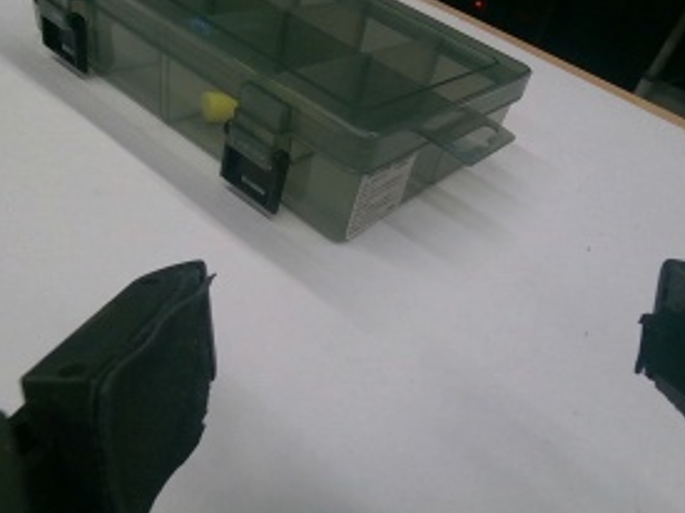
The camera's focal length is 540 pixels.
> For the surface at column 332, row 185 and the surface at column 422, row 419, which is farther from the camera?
The surface at column 332, row 185
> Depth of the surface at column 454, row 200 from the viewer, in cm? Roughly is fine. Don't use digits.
Twenty-three centimetres
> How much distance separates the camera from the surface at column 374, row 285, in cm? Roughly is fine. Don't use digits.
Eighteen centimetres
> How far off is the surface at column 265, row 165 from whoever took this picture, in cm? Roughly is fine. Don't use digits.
Eighteen centimetres
